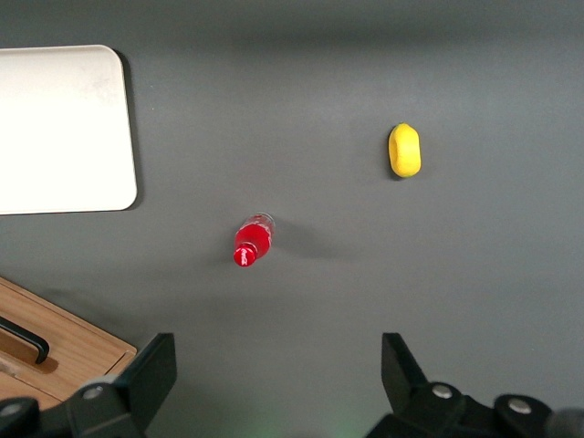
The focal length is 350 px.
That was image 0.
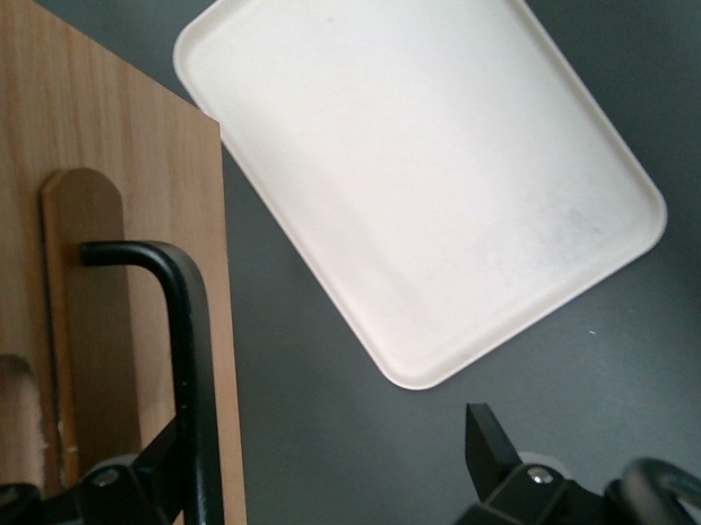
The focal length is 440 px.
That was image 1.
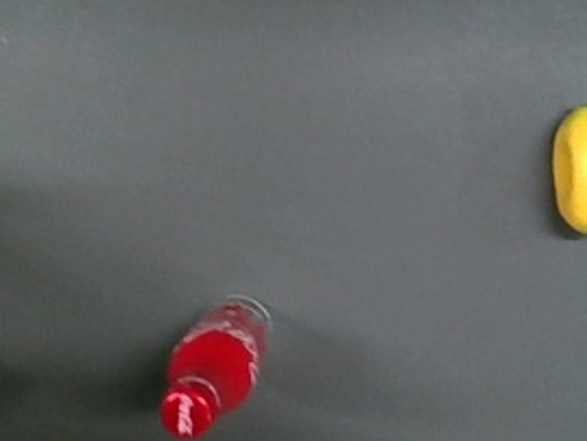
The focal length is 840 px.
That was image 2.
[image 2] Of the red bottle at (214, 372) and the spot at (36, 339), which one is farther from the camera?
the spot at (36, 339)
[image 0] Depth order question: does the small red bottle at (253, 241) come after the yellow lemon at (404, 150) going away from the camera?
no
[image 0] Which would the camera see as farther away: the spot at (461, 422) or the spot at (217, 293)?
the spot at (217, 293)
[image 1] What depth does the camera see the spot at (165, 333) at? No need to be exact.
around 17 centimeters
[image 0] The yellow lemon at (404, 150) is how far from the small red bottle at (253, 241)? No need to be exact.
around 28 centimeters
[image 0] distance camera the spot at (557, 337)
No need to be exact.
around 66 centimeters
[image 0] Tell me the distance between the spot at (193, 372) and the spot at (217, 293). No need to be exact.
around 17 centimeters
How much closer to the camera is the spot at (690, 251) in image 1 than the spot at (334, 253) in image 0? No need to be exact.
28 centimeters
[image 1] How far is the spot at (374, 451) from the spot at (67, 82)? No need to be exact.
around 37 centimeters
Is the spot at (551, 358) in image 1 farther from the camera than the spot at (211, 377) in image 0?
no
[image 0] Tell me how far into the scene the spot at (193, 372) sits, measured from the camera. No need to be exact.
around 67 centimeters
